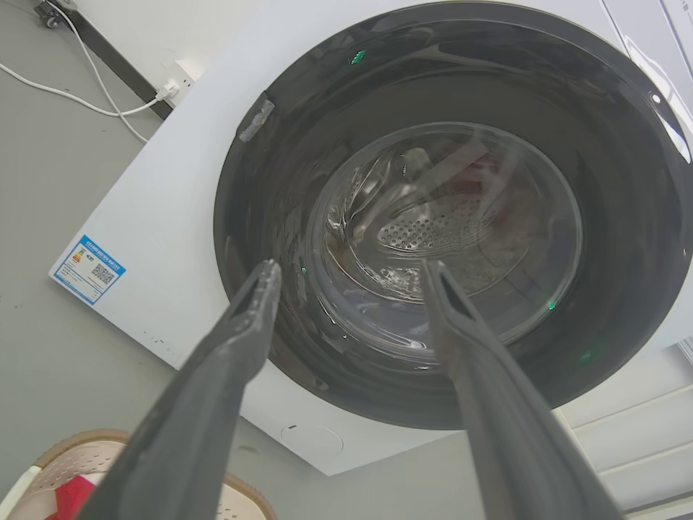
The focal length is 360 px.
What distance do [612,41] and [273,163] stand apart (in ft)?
1.085

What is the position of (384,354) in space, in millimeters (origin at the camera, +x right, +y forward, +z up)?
(52, 485, -127)

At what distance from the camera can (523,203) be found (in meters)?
0.389

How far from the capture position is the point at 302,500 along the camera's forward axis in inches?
25.97

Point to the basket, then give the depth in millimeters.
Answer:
(66, 461), 368 millimeters

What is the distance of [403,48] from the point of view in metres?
0.280

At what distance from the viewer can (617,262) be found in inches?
13.82

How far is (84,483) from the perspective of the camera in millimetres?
398

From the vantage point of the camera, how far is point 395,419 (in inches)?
19.35

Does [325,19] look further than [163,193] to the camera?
No

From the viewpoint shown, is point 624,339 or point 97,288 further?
point 97,288

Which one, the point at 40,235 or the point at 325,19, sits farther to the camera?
the point at 40,235

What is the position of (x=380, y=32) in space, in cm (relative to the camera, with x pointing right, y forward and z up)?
(2.7, 27.5, 18.3)

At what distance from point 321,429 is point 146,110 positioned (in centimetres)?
94.6

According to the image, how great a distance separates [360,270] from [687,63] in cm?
40.6

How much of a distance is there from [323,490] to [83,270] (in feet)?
1.913

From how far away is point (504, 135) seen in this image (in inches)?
12.96

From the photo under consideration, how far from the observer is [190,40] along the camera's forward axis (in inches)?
35.85
